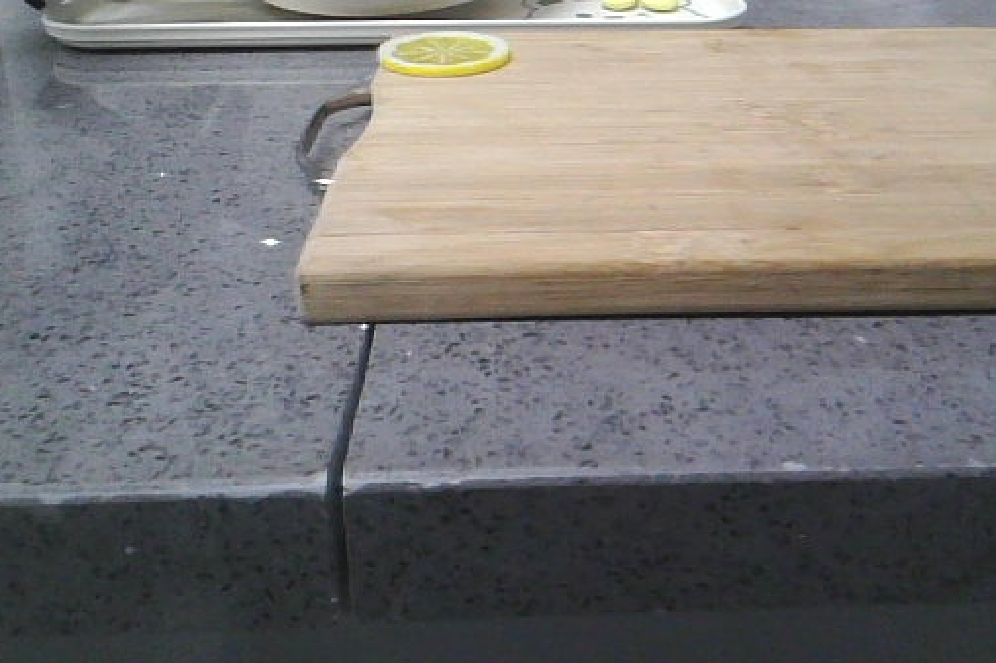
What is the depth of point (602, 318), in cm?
25.9
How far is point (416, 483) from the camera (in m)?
0.204
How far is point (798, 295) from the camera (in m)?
0.260
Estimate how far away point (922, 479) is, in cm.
21.1
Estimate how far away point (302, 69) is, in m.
0.496
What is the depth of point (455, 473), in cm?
20.5
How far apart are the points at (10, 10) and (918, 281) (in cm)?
79.0
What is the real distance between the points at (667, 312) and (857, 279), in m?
0.052
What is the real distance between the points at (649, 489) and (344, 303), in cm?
9.7
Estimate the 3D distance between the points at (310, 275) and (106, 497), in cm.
7.4
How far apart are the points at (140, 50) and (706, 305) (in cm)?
36.0
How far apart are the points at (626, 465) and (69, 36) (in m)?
0.409
